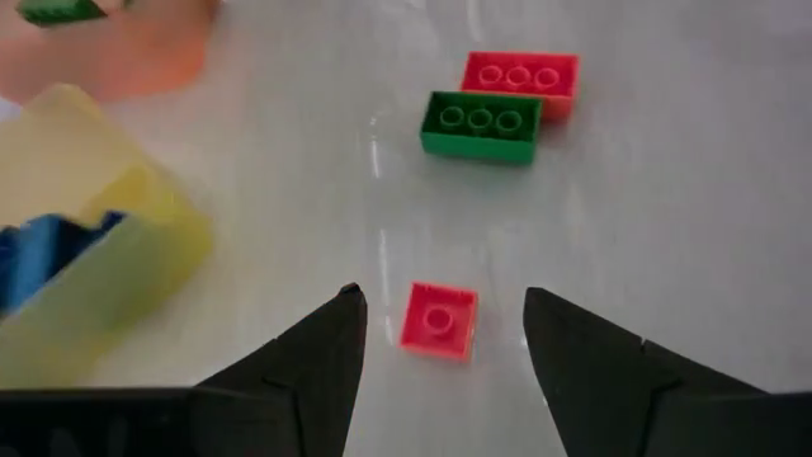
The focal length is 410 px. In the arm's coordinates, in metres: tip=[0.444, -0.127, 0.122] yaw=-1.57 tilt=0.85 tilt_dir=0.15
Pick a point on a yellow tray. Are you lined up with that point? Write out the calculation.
Yellow tray: at (78, 172)
Spot straight below the gripper: (467, 369)
Gap right in the picture ≈ -0.253 m
Gap up in the picture ≈ 0.132 m
Picture right, in the arm's axes = (cos(yaw), sin(yaw)) = (cos(-1.57), sin(-1.57)) = (0.001, -1.000)
Picture up, in the arm's axes = (-sin(yaw), cos(yaw)) = (1.000, 0.001)
Move = gap right * picture right + gap up * picture up = -0.253 * (0.001, -1.000) + 0.132 * (1.000, 0.001) = (0.132, 0.253) m
Target = tip + move = (0.444, -0.127) + (0.132, 0.253) = (0.576, 0.126) m
Length of the move = sqrt(0.132^2 + 0.253^2) = 0.285 m
Lined up (within 0.02 m)? 0.285 >= 0.02, so no
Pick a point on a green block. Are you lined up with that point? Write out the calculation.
Green block: at (480, 127)
Spot straight below the gripper: (467, 369)
Gap right in the picture ≈ 0.017 m
Gap up in the picture ≈ 0.120 m
Picture right, in the arm's axes = (cos(yaw), sin(yaw)) = (cos(-1.57), sin(-1.57)) = (0.001, -1.000)
Picture up, in the arm's axes = (-sin(yaw), cos(yaw)) = (1.000, 0.001)
Move = gap right * picture right + gap up * picture up = 0.017 * (0.001, -1.000) + 0.120 * (1.000, 0.001) = (0.120, -0.017) m
Target = tip + move = (0.444, -0.127) + (0.120, -0.017) = (0.564, -0.144) m
Length of the move = sqrt(0.120^2 + (-0.017)^2) = 0.121 m
Lined up (within 0.02 m)? 0.121 >= 0.02, so no
